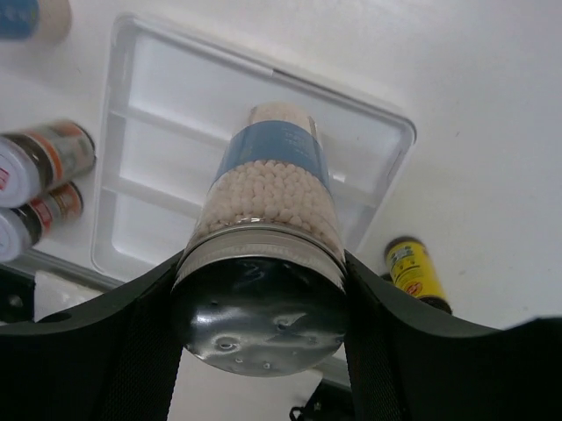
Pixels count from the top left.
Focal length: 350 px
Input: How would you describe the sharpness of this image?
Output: Somewhat soft and slightly blurred
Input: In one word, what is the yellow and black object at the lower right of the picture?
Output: Bottle
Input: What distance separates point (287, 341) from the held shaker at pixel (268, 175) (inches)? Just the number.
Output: 2.5
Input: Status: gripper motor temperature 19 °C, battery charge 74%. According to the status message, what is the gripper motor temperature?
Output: 19 °C
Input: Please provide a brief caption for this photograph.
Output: Gripper holding a container above a white tray
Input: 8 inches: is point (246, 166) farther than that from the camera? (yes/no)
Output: no
